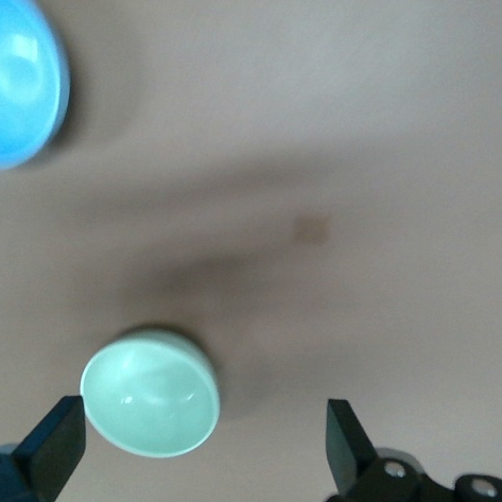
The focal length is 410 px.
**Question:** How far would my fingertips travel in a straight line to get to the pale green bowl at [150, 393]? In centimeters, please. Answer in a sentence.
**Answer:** The pale green bowl at [150, 393] sits 27.2 centimeters from the gripper's fingertips.

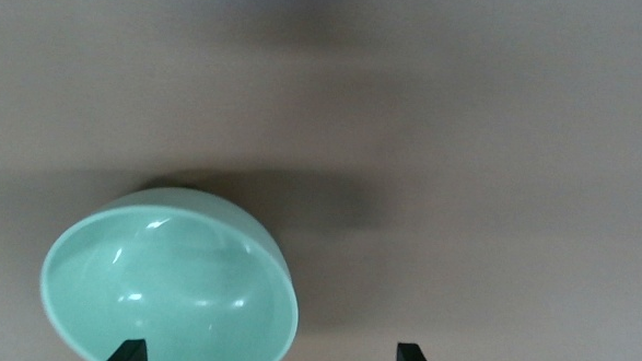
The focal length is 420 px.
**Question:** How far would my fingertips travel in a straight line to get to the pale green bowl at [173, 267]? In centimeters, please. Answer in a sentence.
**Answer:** The pale green bowl at [173, 267] sits 12.9 centimeters from the gripper's fingertips.

